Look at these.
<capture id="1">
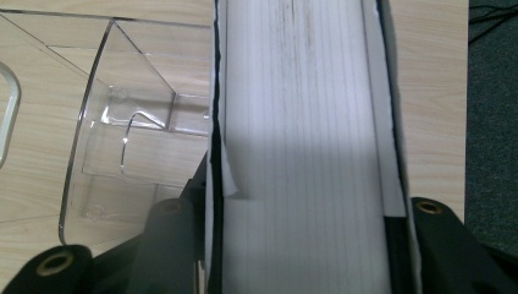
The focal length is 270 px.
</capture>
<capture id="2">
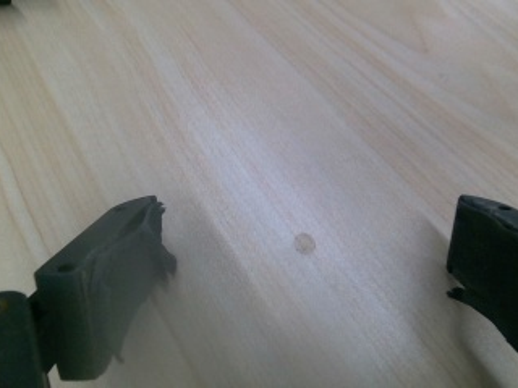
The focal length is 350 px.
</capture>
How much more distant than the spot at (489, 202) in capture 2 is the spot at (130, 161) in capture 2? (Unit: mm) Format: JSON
{"answer_mm": 41}

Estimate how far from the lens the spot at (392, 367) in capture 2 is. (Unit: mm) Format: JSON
{"answer_mm": 88}

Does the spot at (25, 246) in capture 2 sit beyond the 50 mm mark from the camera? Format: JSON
{"answer": true}

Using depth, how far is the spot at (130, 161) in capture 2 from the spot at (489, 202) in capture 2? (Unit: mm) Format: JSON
{"answer_mm": 105}

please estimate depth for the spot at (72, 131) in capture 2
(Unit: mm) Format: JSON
{"answer_mm": 126}

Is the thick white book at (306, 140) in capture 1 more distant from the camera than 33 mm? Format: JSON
{"answer": true}

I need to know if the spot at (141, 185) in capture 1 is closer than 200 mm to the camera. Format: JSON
{"answer": false}

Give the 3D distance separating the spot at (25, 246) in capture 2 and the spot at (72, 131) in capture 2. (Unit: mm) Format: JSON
{"answer_mm": 42}

